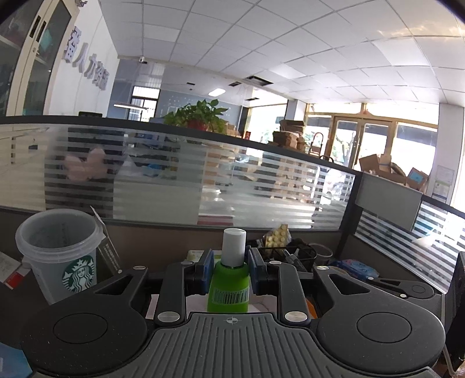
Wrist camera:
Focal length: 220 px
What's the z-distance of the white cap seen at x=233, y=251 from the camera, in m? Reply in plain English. The estimated depth of the white cap seen at x=233, y=251 from the camera is 0.128m.
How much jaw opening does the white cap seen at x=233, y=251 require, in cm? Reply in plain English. Side to side, the width of the white cap seen at x=233, y=251 is about 1.4cm.
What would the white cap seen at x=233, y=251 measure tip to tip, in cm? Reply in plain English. Taking its longest dimension, the white cap seen at x=233, y=251 measures about 2.4cm.
